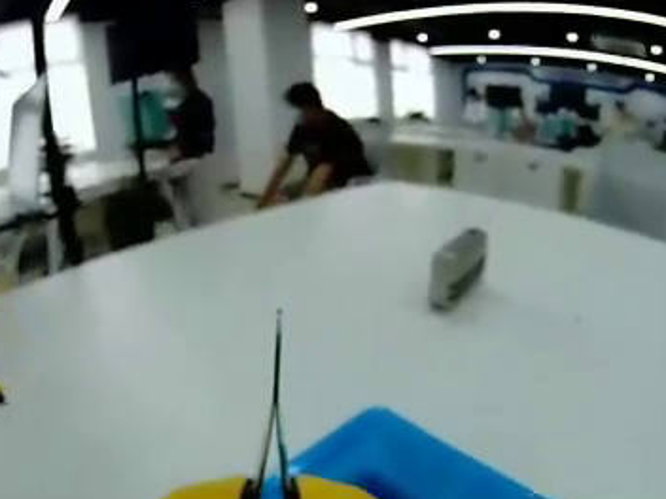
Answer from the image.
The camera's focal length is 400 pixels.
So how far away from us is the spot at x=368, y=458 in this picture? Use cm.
Estimated at 21.7 cm.

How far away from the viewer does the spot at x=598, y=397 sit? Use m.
About 0.283 m from the camera.

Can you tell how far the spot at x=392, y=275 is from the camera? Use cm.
Roughly 54.3 cm.

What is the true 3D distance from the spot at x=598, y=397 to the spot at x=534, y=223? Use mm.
Somewhere around 574 mm.

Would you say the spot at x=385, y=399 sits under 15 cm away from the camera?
nope

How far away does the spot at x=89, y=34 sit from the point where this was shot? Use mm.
Looks like 3065 mm.

